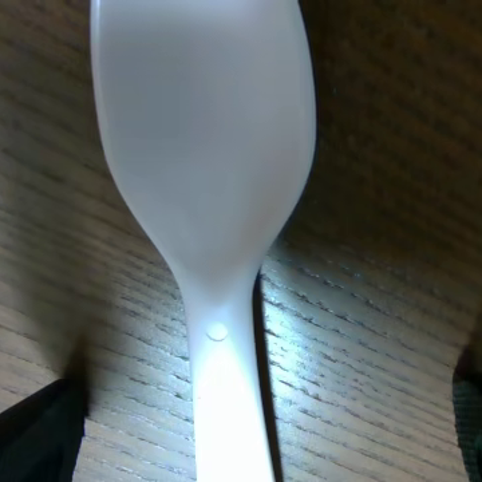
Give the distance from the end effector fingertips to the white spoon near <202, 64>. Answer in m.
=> 0.068
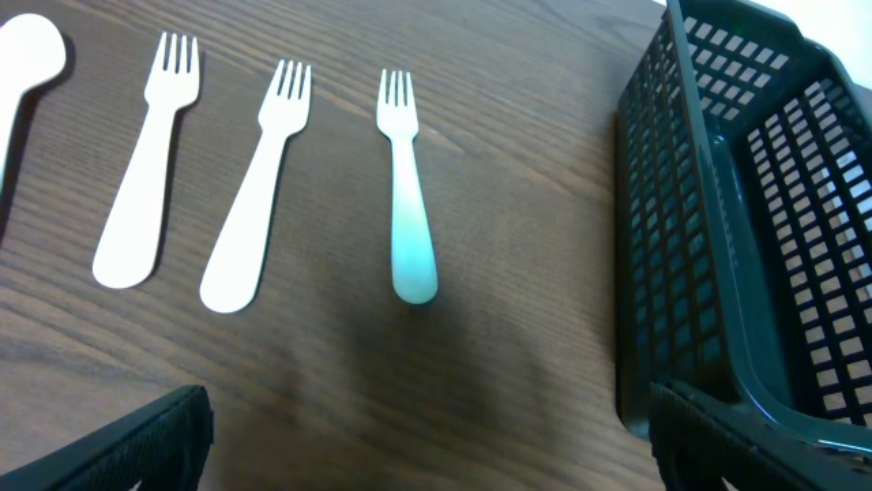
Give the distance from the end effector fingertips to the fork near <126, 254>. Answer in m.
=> 0.169
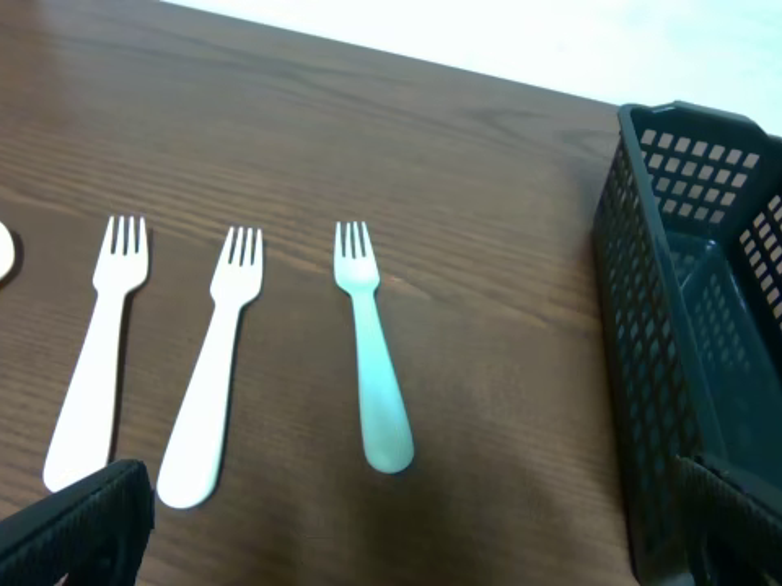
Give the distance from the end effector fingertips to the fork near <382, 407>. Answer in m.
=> 0.161
